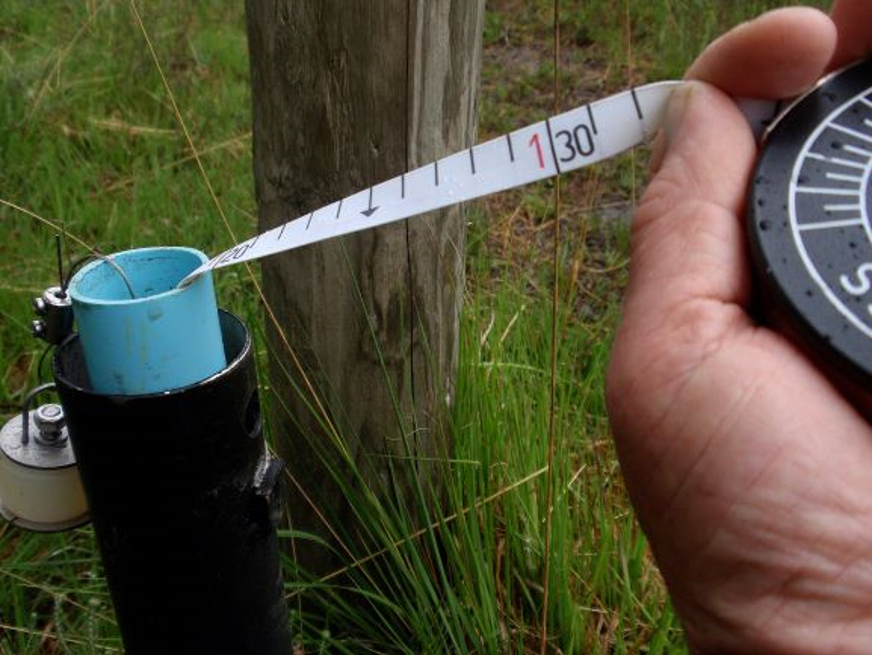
[request] 4 in of clearance, enough for the black pipe casing?
[reply] yep
[request] Camera distance of the blue plastic pipe (inches)? Number only.
[reply] 20.7
[request] Calculate the distance from the blue plastic pipe at [147, 321] to the black pipe casing at [182, 505]. I need it in inches. Number only.
[reply] 3.2
[request] Give me the range from the camera to the black pipe casing. I need it in inches. Number only.
[reply] 22.1
